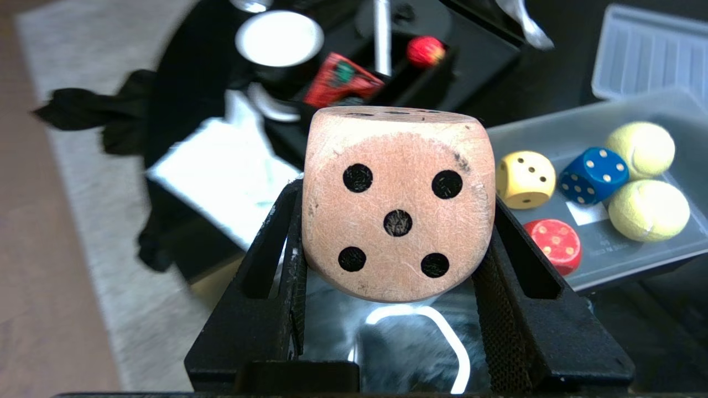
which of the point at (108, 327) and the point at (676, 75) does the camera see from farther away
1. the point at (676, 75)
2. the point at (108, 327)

2

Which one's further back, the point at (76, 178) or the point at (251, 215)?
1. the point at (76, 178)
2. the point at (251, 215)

1

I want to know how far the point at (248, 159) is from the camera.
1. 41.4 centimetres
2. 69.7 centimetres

1

